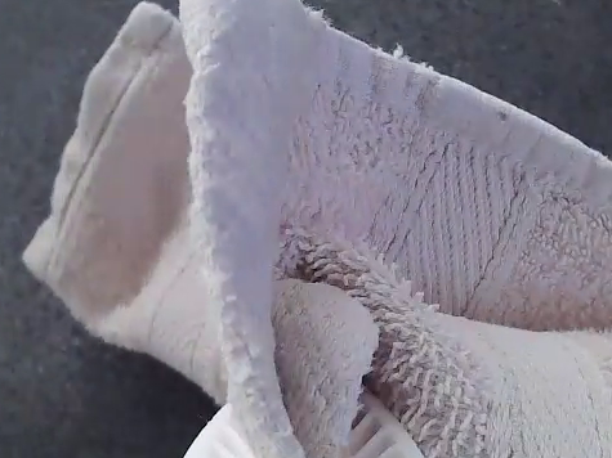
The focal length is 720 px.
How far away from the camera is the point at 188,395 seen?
9.29 inches

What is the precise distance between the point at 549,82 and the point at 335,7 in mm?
95

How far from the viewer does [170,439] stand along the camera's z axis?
9.13 inches

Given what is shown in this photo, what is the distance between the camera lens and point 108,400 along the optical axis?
0.818 feet

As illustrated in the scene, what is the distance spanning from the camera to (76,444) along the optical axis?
0.249 m

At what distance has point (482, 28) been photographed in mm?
241

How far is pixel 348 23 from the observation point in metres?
0.266

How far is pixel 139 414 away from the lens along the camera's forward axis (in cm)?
24.1

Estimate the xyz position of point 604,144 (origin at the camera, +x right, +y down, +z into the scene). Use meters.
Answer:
(0.094, -0.028, 0.204)

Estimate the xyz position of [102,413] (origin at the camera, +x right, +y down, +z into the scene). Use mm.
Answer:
(-76, 68, 249)

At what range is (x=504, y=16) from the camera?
0.785 feet

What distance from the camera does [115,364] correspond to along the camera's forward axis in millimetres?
254

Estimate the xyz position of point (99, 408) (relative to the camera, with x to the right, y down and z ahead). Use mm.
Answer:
(-77, 67, 250)
